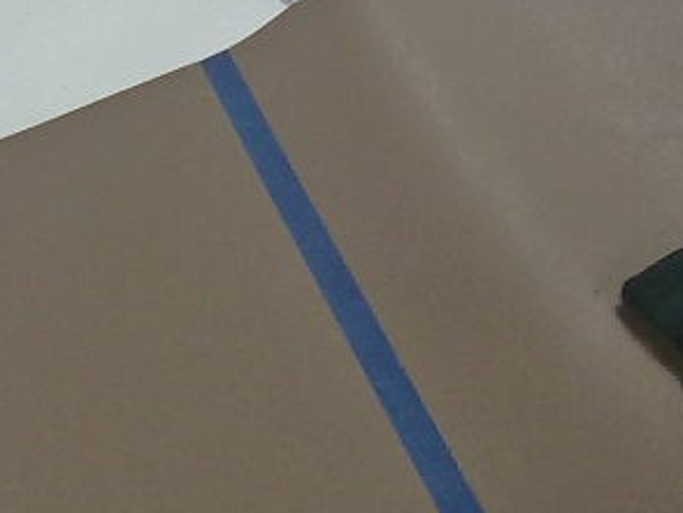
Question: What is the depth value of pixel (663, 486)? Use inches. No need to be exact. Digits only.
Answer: 11

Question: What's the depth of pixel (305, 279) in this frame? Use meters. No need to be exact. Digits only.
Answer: 0.31

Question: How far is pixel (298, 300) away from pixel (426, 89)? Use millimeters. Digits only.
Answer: 83

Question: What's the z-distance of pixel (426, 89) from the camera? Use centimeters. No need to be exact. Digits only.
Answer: 34

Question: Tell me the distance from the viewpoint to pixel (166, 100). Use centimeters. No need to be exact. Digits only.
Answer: 35

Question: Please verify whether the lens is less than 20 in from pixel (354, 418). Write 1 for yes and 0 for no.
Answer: 1

